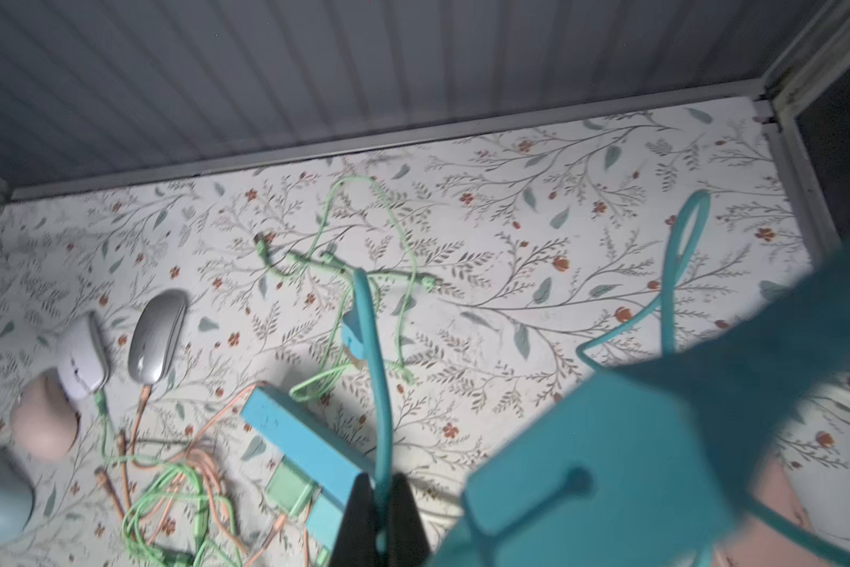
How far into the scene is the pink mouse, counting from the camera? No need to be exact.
438 millimeters or so.
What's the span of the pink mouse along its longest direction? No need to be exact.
close to 102 millimeters
